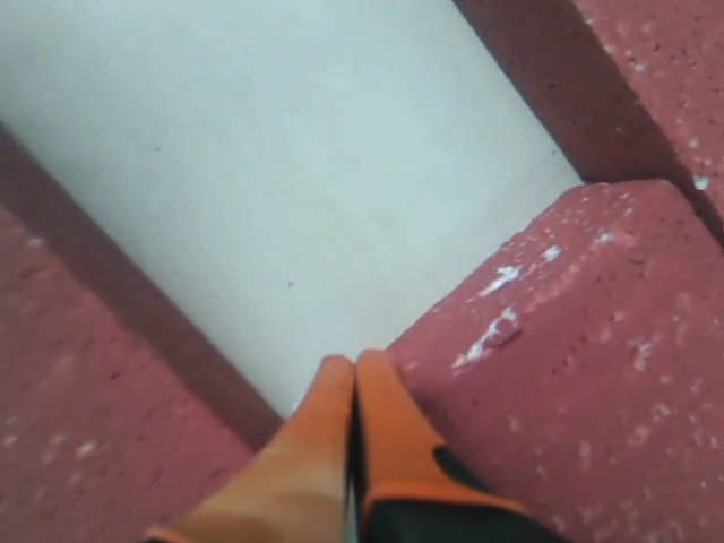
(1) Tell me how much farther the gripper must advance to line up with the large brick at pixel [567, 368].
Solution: 2.9 cm more.
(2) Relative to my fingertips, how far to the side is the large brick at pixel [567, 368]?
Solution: Estimate: 5.7 cm to the right.
